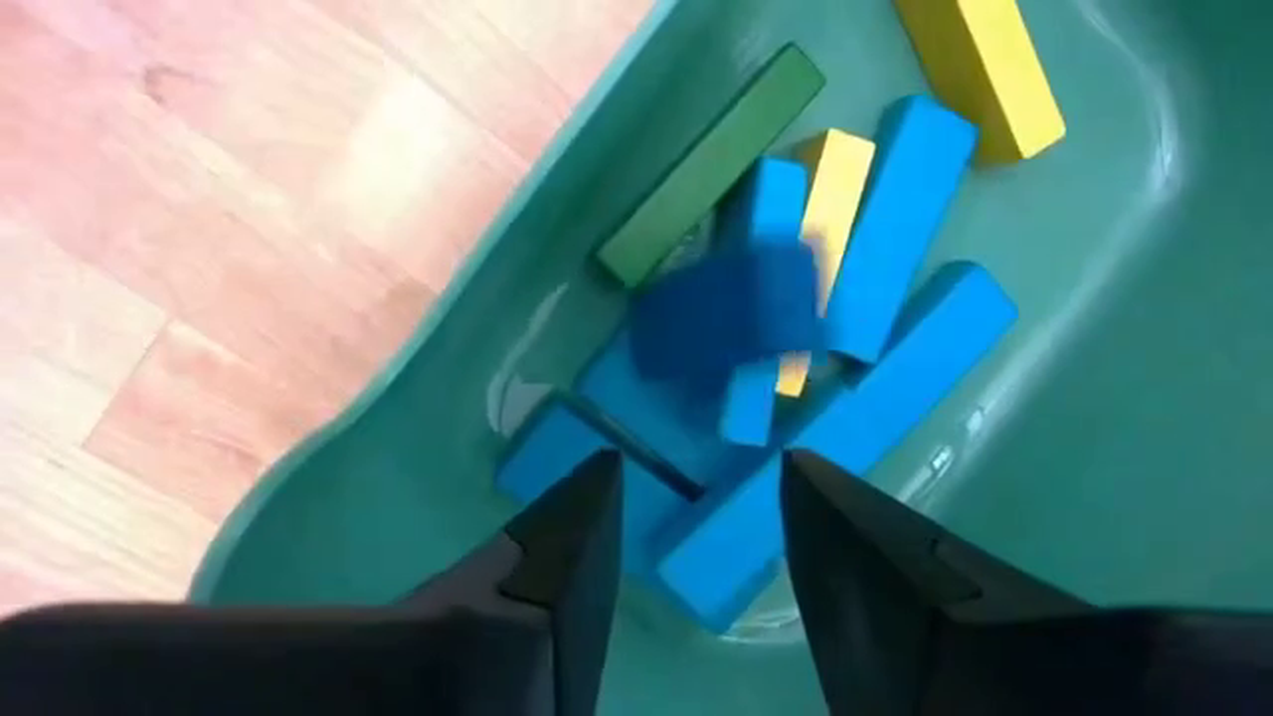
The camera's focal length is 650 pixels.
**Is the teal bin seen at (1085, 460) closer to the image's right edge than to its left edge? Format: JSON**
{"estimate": "yes"}

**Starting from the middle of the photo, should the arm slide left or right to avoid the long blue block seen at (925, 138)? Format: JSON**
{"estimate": "left"}

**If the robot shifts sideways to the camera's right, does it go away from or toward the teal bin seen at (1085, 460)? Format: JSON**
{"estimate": "toward"}

